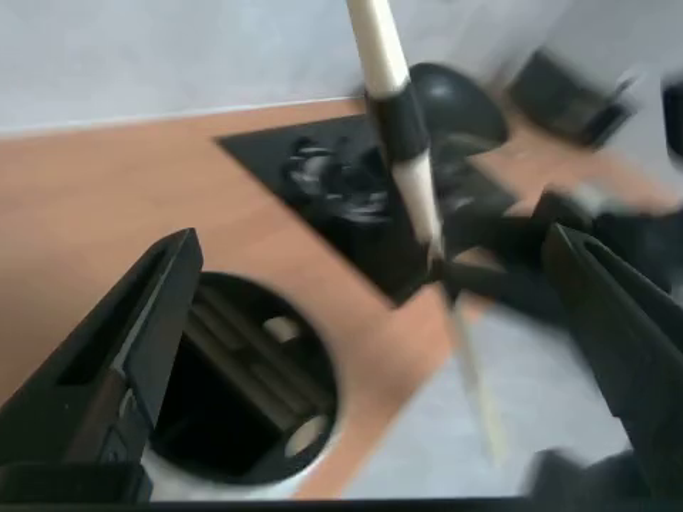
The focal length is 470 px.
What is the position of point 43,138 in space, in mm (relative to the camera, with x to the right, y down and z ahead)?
(-383, -151, 588)

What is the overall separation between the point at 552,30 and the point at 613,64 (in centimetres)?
27.7

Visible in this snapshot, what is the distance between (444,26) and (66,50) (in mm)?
931

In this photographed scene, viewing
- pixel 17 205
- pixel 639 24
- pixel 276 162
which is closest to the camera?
pixel 17 205

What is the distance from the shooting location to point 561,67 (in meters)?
1.629

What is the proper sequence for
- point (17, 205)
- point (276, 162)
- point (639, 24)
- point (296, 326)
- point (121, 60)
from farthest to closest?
1. point (639, 24)
2. point (276, 162)
3. point (121, 60)
4. point (17, 205)
5. point (296, 326)

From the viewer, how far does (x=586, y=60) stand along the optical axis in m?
1.836

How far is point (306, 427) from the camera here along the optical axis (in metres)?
0.264

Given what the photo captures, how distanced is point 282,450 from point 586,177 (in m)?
1.676

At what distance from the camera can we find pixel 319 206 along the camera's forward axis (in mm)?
739

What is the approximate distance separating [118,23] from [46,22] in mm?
82

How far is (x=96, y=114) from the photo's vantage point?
2.168 ft

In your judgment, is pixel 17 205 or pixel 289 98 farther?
pixel 289 98

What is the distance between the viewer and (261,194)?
0.730 m

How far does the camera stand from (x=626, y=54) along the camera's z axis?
5.871 ft

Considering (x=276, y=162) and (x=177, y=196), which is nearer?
(x=177, y=196)

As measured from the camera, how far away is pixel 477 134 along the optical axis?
3.495ft

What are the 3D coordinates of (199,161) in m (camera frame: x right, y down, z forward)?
(-0.218, -0.146, 0.712)

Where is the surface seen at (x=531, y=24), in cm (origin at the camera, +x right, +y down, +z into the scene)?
(67.8, -82.4, 163.9)

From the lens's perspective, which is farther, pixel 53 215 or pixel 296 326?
pixel 53 215

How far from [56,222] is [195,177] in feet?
0.716

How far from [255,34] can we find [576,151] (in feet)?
4.793

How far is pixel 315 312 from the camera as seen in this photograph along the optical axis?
626mm
